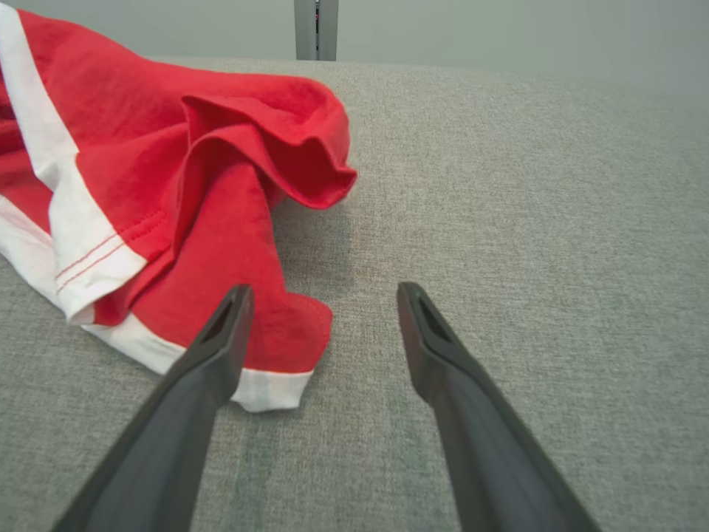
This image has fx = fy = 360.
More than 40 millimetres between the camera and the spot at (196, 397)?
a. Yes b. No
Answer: a
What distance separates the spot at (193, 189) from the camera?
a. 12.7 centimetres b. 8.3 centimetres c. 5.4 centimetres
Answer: a
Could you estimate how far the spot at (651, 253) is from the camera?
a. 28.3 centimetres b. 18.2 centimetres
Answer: b
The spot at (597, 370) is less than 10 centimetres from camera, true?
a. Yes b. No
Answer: b
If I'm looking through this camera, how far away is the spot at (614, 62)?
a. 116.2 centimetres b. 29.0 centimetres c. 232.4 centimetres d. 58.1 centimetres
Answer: d
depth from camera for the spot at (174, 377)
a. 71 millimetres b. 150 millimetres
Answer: a
